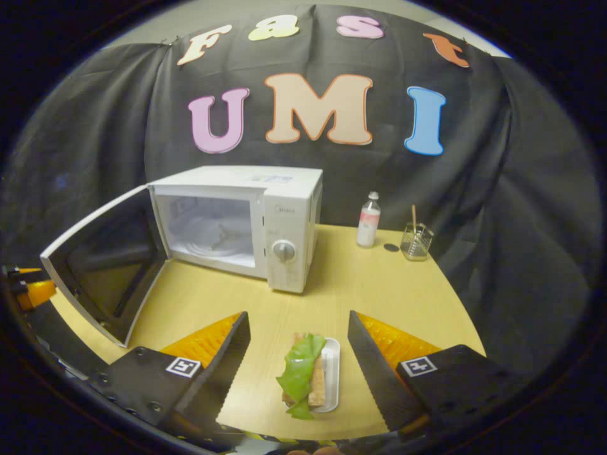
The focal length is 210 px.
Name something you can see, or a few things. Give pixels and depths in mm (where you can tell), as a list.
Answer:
- sandwich [303,376]: 164 mm
- bottle [367,221]: 588 mm
- dark cap [391,248]: 632 mm
- small white tray [331,373]: 247 mm
- wire holder [416,240]
- microwave [288,215]: 342 mm

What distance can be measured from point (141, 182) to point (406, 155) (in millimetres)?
1185

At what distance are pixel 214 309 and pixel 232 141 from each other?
2.068 feet

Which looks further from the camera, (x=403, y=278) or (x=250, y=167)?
(x=250, y=167)

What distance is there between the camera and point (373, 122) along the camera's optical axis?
56.0 centimetres

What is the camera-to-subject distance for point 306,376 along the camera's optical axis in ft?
0.537

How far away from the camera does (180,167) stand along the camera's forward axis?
71.9 centimetres

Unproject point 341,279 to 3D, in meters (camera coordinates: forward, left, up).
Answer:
(0.489, -0.097, -0.148)

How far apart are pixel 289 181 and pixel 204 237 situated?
308 mm

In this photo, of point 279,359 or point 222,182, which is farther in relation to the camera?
point 222,182

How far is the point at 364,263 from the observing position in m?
0.551

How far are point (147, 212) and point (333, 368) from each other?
0.544 metres

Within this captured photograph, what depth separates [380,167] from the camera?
24.98 inches

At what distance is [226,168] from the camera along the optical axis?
582 millimetres

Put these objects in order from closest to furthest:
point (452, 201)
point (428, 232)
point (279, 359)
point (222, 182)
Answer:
point (279, 359), point (222, 182), point (428, 232), point (452, 201)

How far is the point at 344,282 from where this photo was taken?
477mm

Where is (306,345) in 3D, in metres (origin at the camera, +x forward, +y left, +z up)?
(0.200, -0.004, -0.157)

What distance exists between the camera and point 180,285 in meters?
0.415
